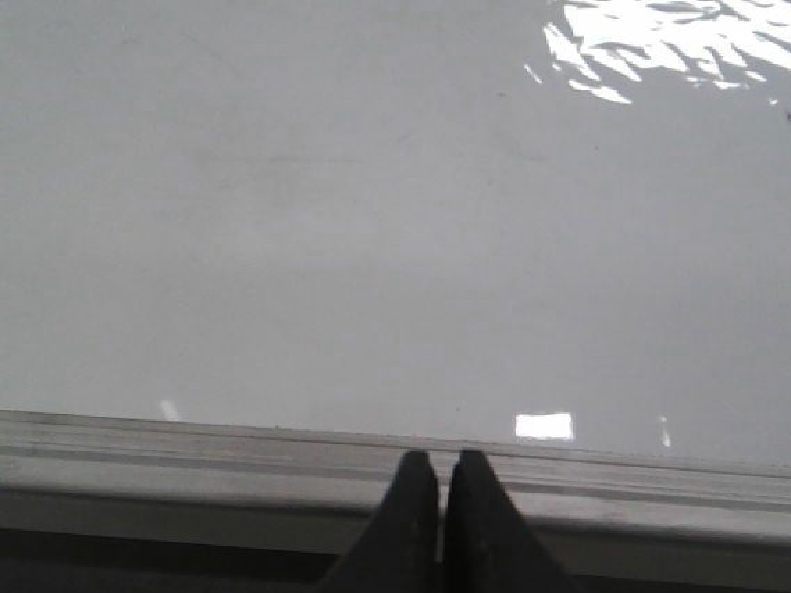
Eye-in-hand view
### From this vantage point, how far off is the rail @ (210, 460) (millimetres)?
About 181 millimeters.

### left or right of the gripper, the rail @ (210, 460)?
Easy: left.

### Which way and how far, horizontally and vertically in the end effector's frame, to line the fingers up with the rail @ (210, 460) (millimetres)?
You'd move 61 millimeters left and 30 millimeters down.

